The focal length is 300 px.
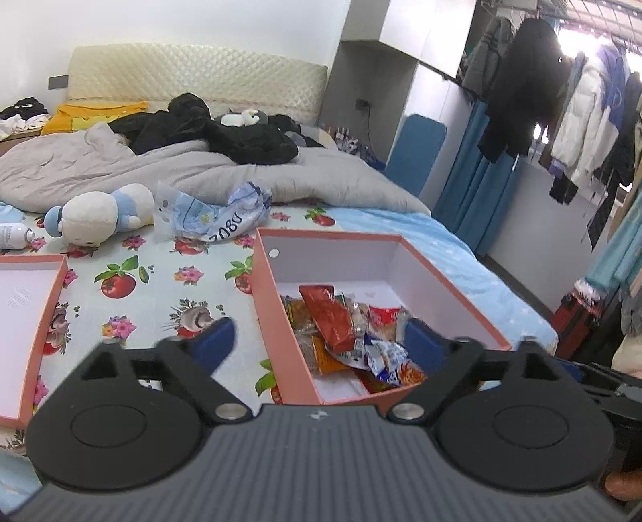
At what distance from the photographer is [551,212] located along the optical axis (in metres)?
1.728

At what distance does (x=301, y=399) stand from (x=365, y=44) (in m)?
2.126

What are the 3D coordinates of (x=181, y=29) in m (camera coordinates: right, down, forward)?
(-0.911, -1.460, 1.397)

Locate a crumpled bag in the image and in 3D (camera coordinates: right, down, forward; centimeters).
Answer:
(217, 217), at (-23.3, -7.8, 64.6)

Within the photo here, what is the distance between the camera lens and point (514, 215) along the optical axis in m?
2.041

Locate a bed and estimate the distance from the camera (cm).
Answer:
[133, 257], 51.9 cm

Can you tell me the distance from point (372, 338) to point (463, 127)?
7.771ft

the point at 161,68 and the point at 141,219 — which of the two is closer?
the point at 141,219

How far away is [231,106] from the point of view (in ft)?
5.821

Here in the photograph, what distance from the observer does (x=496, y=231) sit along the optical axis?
2194 millimetres

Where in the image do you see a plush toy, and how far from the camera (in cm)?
(100, 213), 46.5 cm

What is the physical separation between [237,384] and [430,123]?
73.03 inches

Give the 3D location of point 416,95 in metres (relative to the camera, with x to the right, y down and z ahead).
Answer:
(0.664, -1.084, 1.806)

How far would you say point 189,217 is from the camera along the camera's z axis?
654 millimetres

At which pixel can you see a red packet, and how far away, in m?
(331, 317), 0.424 m

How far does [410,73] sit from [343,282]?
1.784 meters

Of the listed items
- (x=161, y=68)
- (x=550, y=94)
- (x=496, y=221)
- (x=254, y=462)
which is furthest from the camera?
(x=496, y=221)

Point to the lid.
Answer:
(44, 321)

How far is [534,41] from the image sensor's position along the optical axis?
90.4cm

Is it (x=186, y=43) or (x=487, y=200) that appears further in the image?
(x=487, y=200)

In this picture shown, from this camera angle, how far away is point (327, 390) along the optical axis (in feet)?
1.266

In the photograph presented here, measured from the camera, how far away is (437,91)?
184.8 centimetres
